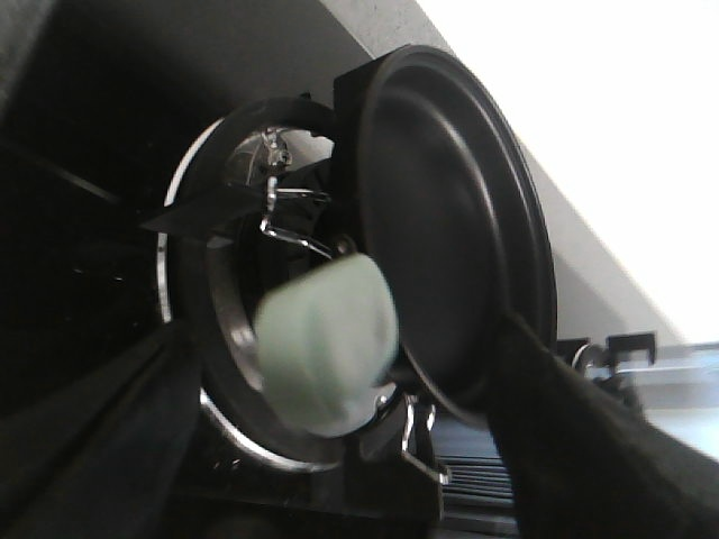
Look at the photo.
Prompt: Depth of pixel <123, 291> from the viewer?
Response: Roughly 200mm.

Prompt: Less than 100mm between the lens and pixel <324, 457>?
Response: Nope.

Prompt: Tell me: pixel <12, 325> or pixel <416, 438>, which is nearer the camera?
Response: Pixel <12, 325>.

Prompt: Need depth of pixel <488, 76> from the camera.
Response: Roughly 515mm.

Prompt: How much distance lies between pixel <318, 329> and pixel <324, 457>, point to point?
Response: Roughly 152mm.

